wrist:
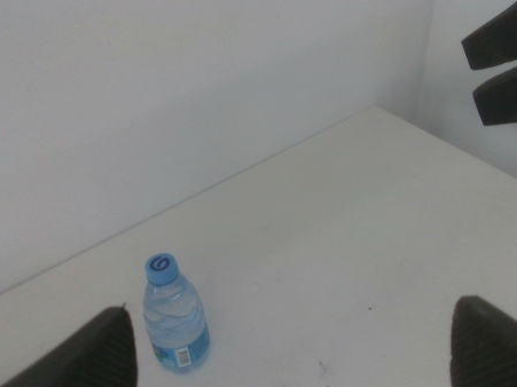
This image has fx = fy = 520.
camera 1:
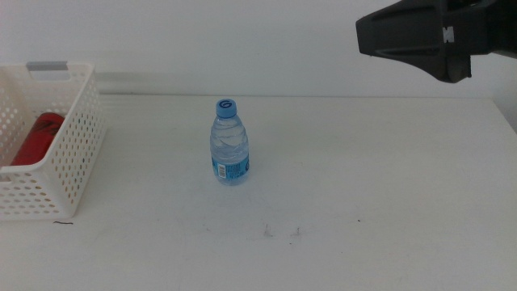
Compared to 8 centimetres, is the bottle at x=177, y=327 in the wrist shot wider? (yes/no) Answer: No
